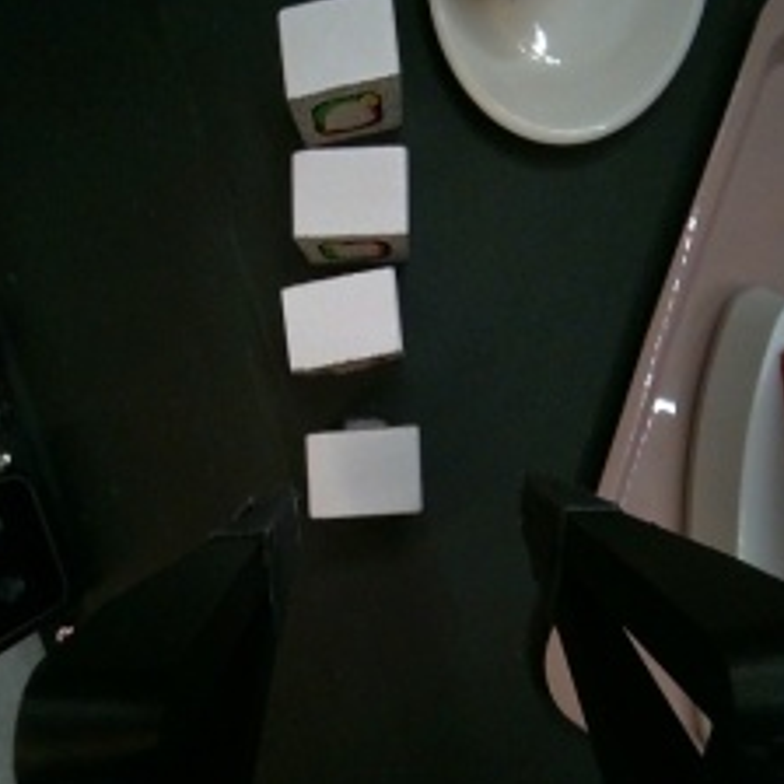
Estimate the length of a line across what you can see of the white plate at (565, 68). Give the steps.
True span ≈ 8.2 cm
Edges: (453, 68), (677, 68)
Apparent span = 677 - 453 = 224 px
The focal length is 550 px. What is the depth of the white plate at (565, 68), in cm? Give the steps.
Distance = focal length × true span / apparent span = 550 × 8.2 / 224 = 20.1 cm
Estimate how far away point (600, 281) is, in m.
0.213
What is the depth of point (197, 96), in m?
0.220
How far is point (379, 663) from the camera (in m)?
0.217
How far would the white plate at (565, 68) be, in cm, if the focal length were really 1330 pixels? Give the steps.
Distance = focal length × true span / apparent span = 1330 × 8.2 / 224 = 48.7 cm
